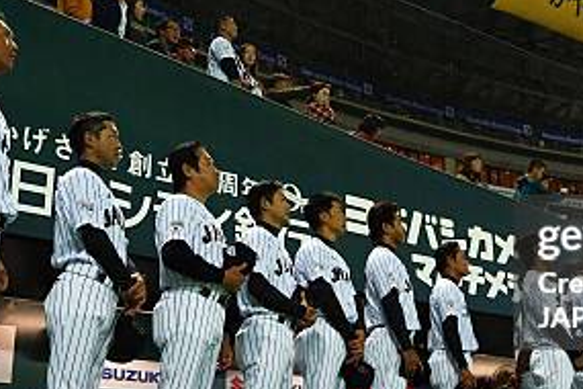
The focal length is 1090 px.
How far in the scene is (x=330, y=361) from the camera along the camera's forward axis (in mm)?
6019

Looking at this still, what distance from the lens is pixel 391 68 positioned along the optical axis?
76.7ft

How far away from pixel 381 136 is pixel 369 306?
16371 millimetres

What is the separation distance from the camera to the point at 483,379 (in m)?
7.85

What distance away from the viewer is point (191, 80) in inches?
313

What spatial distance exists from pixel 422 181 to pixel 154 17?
8461 mm

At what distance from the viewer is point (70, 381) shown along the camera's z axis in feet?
15.6

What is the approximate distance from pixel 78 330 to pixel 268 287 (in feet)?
3.97

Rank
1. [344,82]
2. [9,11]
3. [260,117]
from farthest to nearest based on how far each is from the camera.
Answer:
[344,82] → [260,117] → [9,11]

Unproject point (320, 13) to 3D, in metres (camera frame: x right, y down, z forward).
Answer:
(0.57, -3.65, 21.80)

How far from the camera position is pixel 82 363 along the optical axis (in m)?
4.77

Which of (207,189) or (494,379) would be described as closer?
(207,189)

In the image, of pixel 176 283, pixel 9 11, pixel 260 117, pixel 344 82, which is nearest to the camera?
pixel 176 283

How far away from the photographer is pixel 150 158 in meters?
7.62

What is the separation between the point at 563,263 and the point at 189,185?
13.0 feet

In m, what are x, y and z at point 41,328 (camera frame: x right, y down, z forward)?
(-1.66, 0.89, 7.54)

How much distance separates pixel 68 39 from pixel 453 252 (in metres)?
2.81

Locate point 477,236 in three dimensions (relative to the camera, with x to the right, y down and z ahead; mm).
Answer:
(1789, 406, 10381)

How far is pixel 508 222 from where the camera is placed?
1076cm

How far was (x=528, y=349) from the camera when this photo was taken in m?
7.38

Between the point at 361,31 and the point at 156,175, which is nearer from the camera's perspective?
the point at 156,175

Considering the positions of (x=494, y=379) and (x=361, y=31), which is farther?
(x=361, y=31)

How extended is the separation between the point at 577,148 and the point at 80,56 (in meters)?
20.5
